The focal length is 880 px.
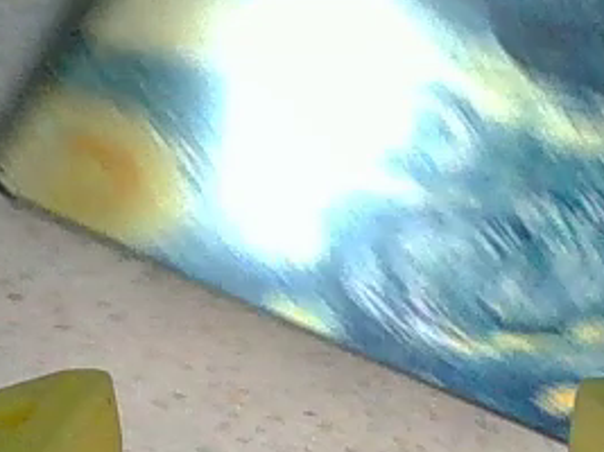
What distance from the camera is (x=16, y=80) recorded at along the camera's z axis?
0.28 metres

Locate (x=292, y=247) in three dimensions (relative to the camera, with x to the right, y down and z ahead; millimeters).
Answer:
(-2, 5, 219)

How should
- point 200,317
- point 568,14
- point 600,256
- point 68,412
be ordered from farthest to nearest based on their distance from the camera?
point 200,317, point 600,256, point 568,14, point 68,412

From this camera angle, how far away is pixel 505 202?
20.4 cm

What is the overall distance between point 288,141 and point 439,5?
0.05m

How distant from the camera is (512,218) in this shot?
0.21 m

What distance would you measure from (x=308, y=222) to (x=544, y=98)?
2.49 inches

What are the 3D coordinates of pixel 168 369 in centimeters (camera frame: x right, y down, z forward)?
(-4.3, 4.6, 30.0)

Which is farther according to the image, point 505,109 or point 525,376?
point 525,376

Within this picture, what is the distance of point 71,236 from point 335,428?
11.5 centimetres

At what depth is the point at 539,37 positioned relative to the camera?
0.17 metres

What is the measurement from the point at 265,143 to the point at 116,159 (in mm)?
34

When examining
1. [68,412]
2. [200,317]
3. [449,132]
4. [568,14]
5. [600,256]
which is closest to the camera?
[68,412]

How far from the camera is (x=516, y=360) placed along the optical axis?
0.25 metres

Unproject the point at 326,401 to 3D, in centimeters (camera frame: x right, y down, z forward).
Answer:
(0.9, 6.1, 32.1)

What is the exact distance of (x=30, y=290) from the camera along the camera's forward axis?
282 mm

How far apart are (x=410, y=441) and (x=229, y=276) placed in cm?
13.8

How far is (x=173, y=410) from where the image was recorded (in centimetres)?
30.1

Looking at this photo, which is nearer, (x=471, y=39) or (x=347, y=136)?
(x=471, y=39)

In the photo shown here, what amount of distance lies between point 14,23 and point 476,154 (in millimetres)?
162

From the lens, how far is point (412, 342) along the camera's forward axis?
246 millimetres

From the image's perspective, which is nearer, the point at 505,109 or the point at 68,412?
the point at 68,412

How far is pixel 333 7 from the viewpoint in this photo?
16.7cm
